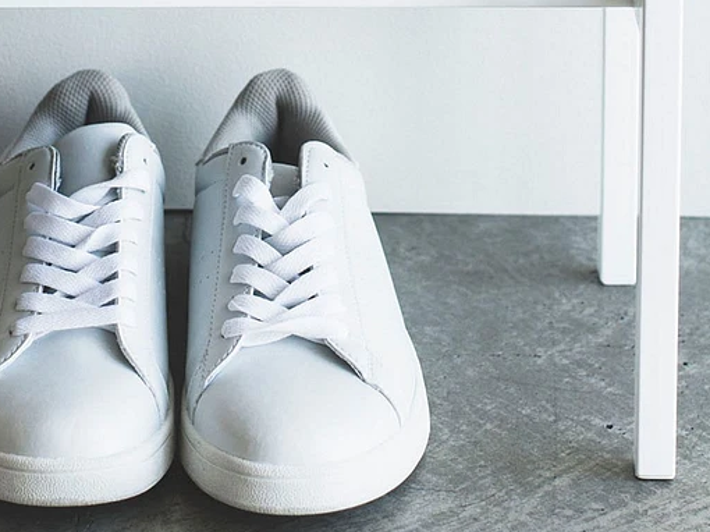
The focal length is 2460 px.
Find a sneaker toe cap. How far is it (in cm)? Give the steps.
Position in the image: (293, 408)
Edge pixels: (198, 401), (397, 415)
Apparent span = √((397 - 198)² + (415 - 401)²) = 199 px
Actual span ≈ 8.6 cm
Depth = focal length × actual span / apparent span = 2460 × 8.6 / 199 = 106.3 cm
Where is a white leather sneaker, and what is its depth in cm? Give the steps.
Position in the image: (294, 321)
Edge pixels: (265, 74), (315, 513)
Apparent span = √((315 - 265)² + (513 - 74)²) = 442 px
Actual span ≈ 19.7 cm
Depth = focal length × actual span / apparent span = 2460 × 19.7 / 442 = 109.6 cm
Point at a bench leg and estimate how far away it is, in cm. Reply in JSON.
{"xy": [663, 34], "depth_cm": 106.6}
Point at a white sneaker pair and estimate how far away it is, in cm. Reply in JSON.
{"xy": [248, 333], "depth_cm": 109.0}
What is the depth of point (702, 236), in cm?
137.2
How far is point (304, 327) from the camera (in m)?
1.09
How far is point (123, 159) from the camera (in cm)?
118.1
